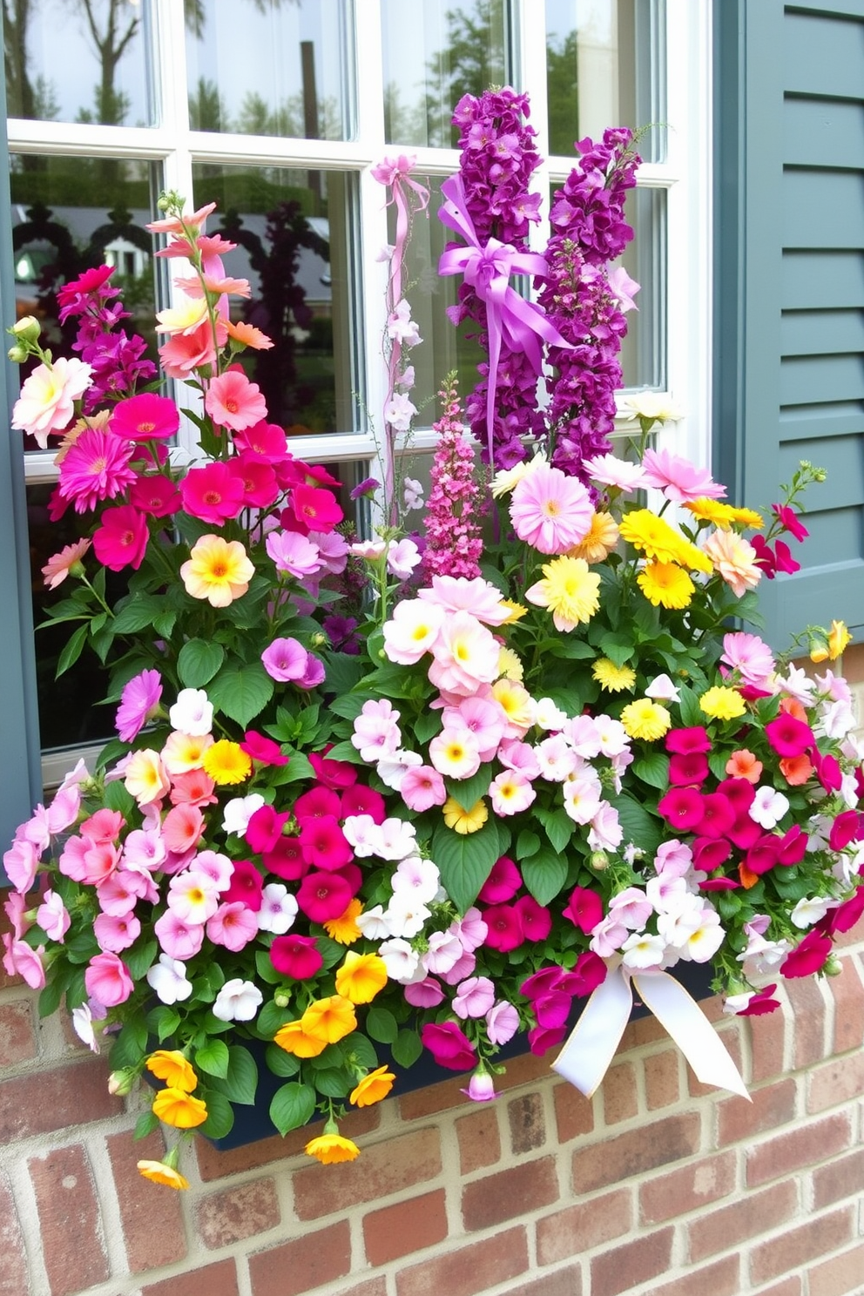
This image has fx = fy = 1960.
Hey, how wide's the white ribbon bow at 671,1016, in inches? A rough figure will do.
6in
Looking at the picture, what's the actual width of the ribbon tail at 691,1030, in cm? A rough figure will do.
4cm
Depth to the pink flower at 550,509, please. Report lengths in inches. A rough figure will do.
79in
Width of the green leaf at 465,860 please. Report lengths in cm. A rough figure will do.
6cm
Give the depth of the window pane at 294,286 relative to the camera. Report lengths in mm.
2292mm
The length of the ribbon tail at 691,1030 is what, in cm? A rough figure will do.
17cm
